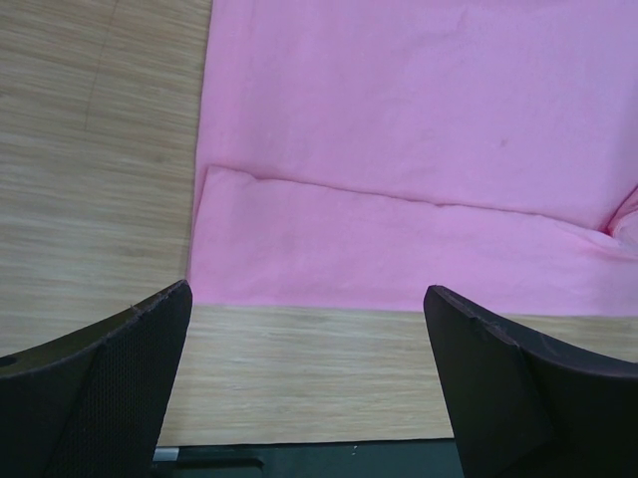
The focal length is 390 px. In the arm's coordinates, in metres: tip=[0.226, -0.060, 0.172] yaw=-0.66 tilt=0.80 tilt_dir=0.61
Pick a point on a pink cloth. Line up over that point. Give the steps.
Pink cloth: pixel (393, 148)
Going straight down, the gripper lands at: (253, 241)
Offset right in the image ≈ 0.116 m
Offset up in the image ≈ 0.072 m
Image right, in the arm's axes = (cos(yaw), sin(yaw)) = (cos(-0.66), sin(-0.66)) = (0.790, -0.613)
Image up, in the arm's axes = (-sin(yaw), cos(yaw)) = (0.613, 0.790)
Move = offset right × image right + offset up × image up = 0.116 × (0.790, -0.613) + 0.072 × (0.613, 0.790) = (0.136, -0.014) m
Target = tip + move = (0.226, -0.060) + (0.136, -0.014) = (0.362, -0.074) m
Distance to move = √(0.136² + (-0.014)²) = 0.137 m
Lined up before the move (within 0.02 m)? 0.137 ≥ 0.02, so no
